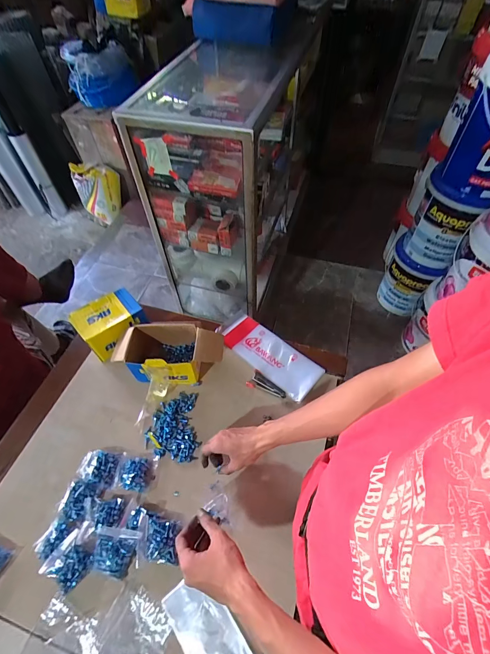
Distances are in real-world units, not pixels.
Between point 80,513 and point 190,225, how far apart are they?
91.0cm

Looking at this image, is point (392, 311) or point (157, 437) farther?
point (392, 311)

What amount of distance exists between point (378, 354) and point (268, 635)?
152.9cm

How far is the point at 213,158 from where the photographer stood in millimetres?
1107

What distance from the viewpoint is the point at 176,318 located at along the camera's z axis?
865mm

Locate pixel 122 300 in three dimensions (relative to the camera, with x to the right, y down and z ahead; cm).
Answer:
(-29.3, -6.3, 76.2)

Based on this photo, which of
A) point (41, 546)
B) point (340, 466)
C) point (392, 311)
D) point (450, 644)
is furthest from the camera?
point (392, 311)

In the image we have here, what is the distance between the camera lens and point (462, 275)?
1.211 m

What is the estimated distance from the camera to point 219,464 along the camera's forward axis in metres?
0.610

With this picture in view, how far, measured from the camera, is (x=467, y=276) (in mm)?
1186

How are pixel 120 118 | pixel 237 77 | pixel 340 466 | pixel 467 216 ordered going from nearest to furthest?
1. pixel 340 466
2. pixel 120 118
3. pixel 467 216
4. pixel 237 77

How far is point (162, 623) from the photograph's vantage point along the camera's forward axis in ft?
1.628

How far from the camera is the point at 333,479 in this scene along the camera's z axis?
385 mm

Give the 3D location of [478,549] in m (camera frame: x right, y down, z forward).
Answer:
(0.139, 0.133, 0.186)

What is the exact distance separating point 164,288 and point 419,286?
142.8cm

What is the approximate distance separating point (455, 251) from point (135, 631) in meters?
1.559

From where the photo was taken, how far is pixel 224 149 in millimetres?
1104

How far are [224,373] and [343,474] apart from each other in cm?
41.2

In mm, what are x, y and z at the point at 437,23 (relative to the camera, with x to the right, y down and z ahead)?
(1073, -1692, 1804)

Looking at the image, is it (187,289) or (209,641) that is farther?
(187,289)

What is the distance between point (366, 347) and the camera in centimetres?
172.0

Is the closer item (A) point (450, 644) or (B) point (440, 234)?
(A) point (450, 644)

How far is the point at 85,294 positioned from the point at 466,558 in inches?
83.56
